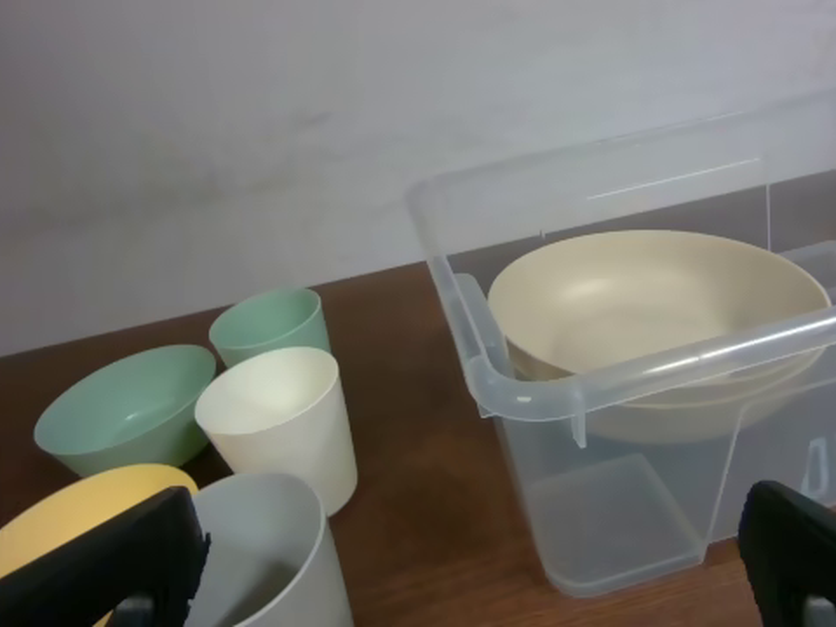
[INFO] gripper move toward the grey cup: 9.1 cm to the left, then 14.0 cm down, then 11.1 cm forward
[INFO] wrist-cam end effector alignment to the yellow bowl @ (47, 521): 23.4 cm to the left, then 16.3 cm down
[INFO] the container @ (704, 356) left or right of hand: right
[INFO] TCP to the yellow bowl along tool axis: 15.3 cm
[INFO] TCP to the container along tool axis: 8.5 cm
